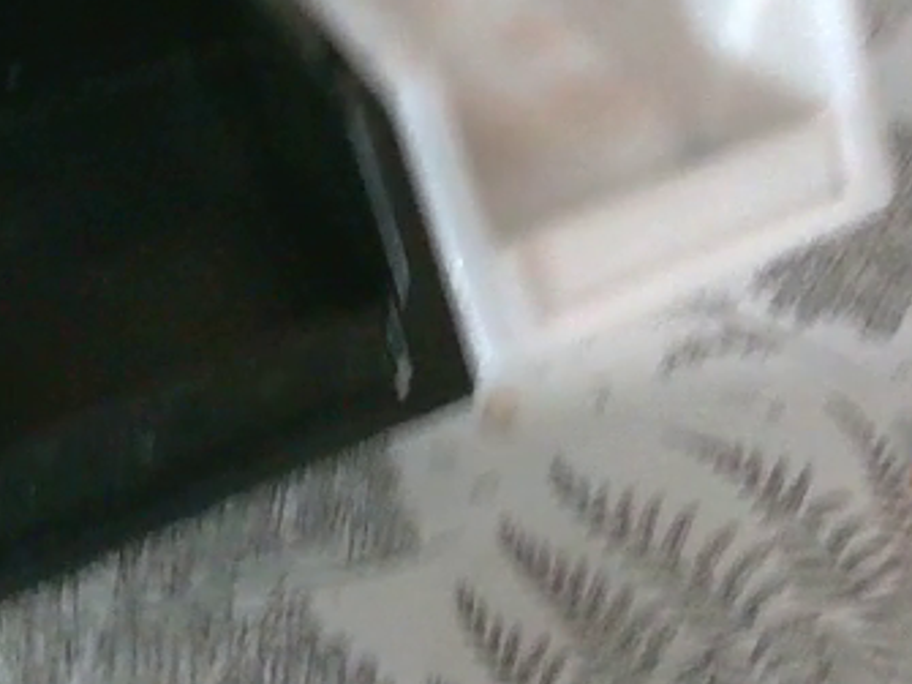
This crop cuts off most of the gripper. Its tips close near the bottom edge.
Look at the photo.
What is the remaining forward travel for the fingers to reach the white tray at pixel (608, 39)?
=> Around 0.273 m.
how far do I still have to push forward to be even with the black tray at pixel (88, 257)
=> Around 0.193 m.
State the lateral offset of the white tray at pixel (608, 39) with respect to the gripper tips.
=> 0.056 m right.
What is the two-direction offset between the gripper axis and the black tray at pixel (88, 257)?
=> 0.095 m left, then 0.051 m down.
